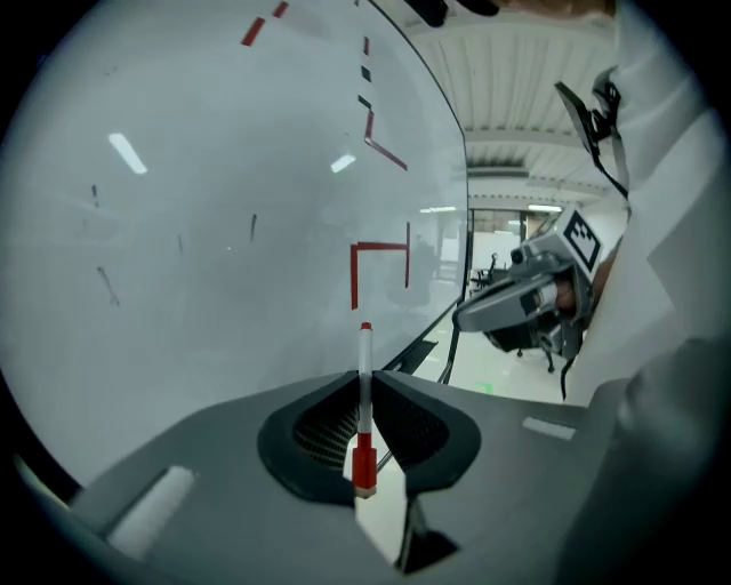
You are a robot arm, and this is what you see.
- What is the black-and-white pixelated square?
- A fiducial marker tag
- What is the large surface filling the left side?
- A whiteboard
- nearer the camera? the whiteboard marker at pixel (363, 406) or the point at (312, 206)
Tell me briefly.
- That's the whiteboard marker at pixel (363, 406).
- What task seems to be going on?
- A gripper is holding a marker up to a whiteboard.
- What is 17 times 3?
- 51
